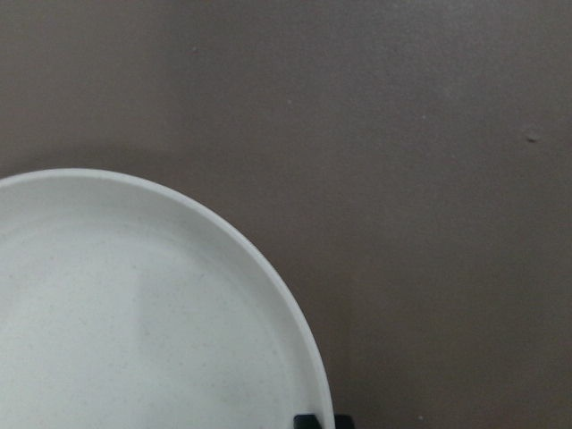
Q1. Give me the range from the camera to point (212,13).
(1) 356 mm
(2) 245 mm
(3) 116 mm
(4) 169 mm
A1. 4

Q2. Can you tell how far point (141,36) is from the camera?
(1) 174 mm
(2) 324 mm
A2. 1

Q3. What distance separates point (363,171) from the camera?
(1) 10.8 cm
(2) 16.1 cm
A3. 2

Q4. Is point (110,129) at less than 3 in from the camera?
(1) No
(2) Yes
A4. 1

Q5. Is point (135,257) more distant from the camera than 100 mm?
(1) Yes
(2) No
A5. 1

